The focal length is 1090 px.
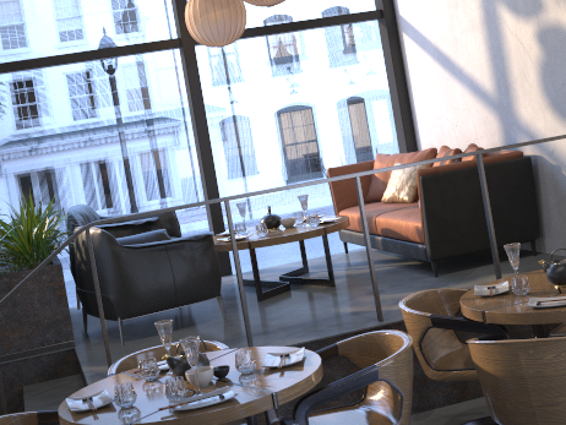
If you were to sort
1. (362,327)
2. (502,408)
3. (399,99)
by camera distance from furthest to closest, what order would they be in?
(399,99) > (362,327) > (502,408)

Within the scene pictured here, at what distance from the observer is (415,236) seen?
24.6 feet

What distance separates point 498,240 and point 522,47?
4.37ft

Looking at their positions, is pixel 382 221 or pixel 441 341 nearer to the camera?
pixel 441 341

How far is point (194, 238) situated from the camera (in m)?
6.96

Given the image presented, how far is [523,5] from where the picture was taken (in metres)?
7.18

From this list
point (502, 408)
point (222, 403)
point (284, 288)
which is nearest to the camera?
point (222, 403)

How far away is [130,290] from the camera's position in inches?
269

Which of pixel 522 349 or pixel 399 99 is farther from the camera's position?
pixel 399 99

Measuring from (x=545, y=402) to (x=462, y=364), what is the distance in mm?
1103

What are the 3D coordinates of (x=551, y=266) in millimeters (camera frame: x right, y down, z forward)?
(1296, 258, 5242)

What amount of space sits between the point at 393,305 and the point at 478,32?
2.42 m

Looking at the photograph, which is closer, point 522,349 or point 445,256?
point 522,349

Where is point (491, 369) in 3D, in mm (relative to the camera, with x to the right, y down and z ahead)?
(840, 627, 4412)

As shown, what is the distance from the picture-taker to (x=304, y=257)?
859 cm

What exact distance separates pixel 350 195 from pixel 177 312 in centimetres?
218

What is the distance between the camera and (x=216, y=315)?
737 cm

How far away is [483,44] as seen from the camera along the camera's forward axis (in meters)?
7.89

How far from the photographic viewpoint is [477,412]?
6.06m

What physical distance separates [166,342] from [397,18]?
212 inches

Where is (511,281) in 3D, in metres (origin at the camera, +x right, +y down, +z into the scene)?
(1.17, 0.35, 5.60)

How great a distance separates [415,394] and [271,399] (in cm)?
223

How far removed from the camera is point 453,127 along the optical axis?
8.71m
